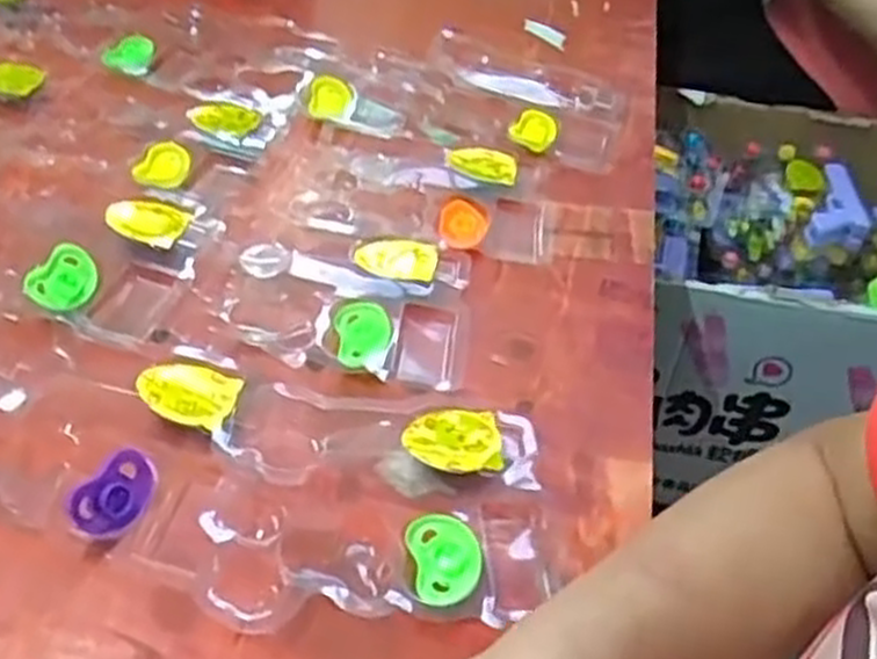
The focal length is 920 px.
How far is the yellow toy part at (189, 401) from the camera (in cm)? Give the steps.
Endpoints: (137, 376), (234, 409)
True size ≈ 5.6 cm
Size in the image = √((234 - 137)² + (409 - 376)²) = 102 px
Distance from the camera = focal length × true size / size in the image = 920 × 5.6 / 102 = 50.5 cm
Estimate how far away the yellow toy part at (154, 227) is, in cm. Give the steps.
Endpoints: (107, 206), (183, 233)
True size ≈ 5.3 cm
Size in the image = √((183 - 107)² + (233 - 206)²) = 81 px
Distance from the camera = focal length × true size / size in the image = 920 × 5.3 / 81 = 60.2 cm
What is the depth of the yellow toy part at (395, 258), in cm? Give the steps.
Endpoints: (352, 254), (438, 263)
True size ≈ 5.5 cm
Size in the image = √((438 - 352)² + (263 - 254)²) = 86 px
Distance from the camera = focal length × true size / size in the image = 920 × 5.5 / 86 = 58.8 cm
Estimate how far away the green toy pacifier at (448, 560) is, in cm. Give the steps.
Endpoints: (439, 513), (439, 608)
True size ≈ 4.6 cm
Size in the image = 608 - 513 = 95 px
Distance from the camera = focal length × true size / size in the image = 920 × 4.6 / 95 = 44.5 cm
